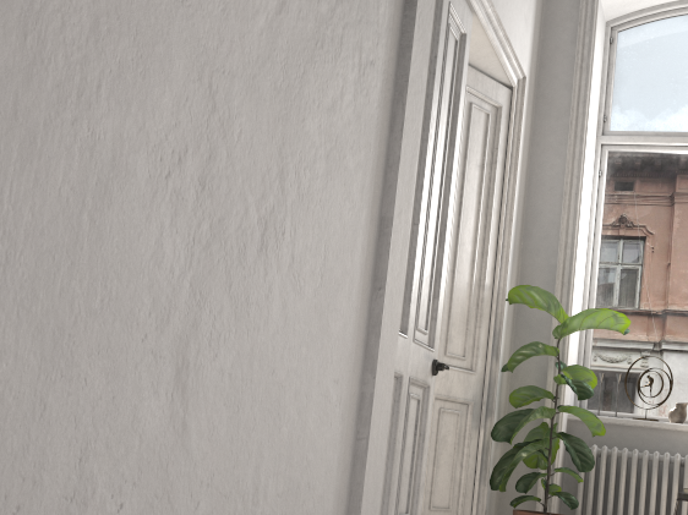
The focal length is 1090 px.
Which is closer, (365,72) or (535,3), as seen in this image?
(365,72)

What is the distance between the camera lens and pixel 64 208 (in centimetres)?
225

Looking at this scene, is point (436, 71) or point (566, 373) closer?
point (436, 71)

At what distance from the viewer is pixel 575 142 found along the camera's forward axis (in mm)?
7132

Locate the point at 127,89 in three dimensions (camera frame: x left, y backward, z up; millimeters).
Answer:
(485, -2458, 376)

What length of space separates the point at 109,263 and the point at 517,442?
487 cm

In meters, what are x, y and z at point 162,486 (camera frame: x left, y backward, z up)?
(0.45, -2.69, -0.57)

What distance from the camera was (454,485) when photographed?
6080mm

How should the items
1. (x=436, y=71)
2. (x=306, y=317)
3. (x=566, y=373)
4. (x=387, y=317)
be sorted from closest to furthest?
(x=306, y=317) → (x=387, y=317) → (x=436, y=71) → (x=566, y=373)

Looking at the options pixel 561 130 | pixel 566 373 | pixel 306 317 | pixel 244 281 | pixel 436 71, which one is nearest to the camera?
pixel 244 281

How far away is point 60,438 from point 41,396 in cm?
12

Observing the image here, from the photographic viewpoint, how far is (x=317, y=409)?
3.70m

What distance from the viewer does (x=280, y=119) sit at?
129 inches

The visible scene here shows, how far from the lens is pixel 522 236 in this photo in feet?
23.4

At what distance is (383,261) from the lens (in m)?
4.22

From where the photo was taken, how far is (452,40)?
17.4ft

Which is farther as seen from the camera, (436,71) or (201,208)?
(436,71)

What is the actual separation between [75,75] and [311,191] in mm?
1369

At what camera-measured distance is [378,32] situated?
411 cm

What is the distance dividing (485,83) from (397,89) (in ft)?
7.11

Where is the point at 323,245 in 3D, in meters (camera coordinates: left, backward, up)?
(0.07, -3.68, 0.04)

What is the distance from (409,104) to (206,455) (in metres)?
2.10

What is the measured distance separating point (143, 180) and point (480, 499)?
4.20 metres
